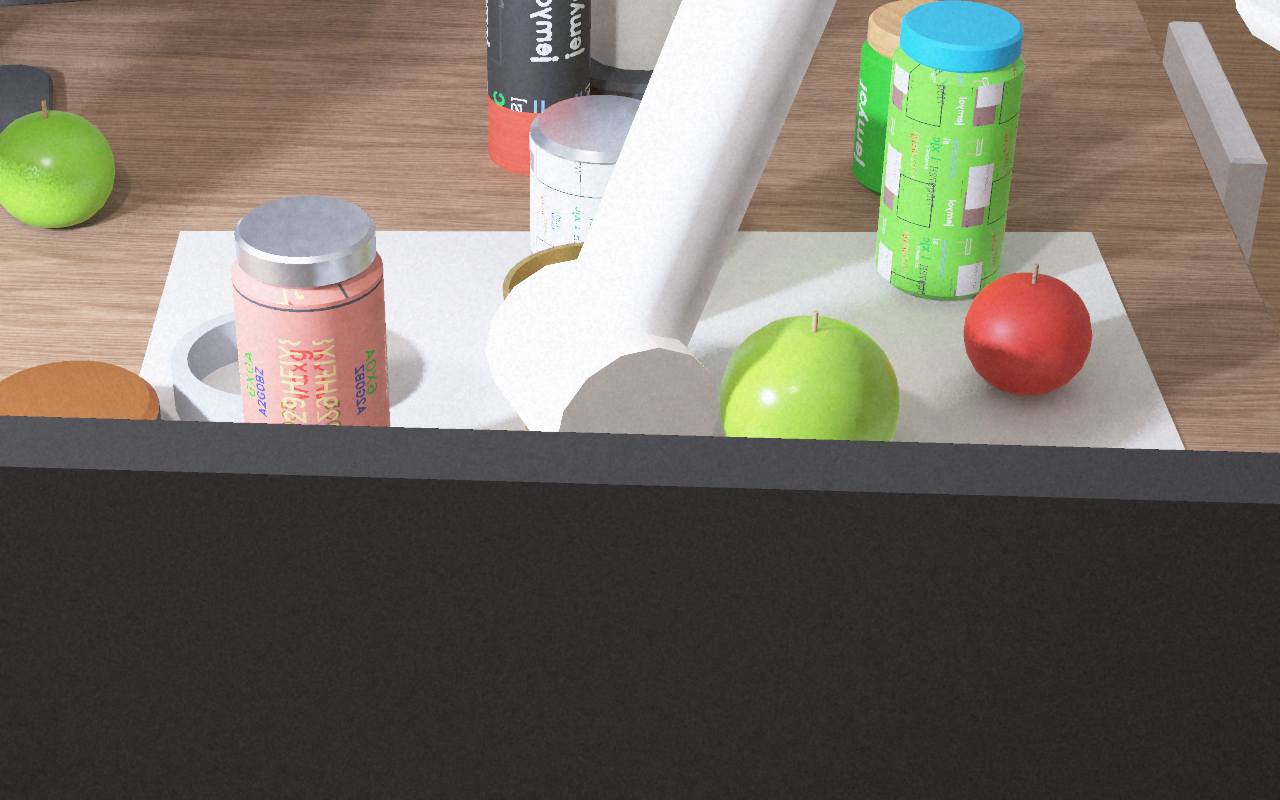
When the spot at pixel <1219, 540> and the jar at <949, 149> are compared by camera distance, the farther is the jar at <949, 149>.
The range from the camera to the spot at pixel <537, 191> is 113.5 cm.
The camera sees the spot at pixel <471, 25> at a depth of 151.2 cm.
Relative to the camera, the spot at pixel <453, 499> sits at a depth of 49.1 cm.
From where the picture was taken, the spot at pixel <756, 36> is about 77.6 cm away.
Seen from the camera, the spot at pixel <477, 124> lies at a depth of 138.4 cm.
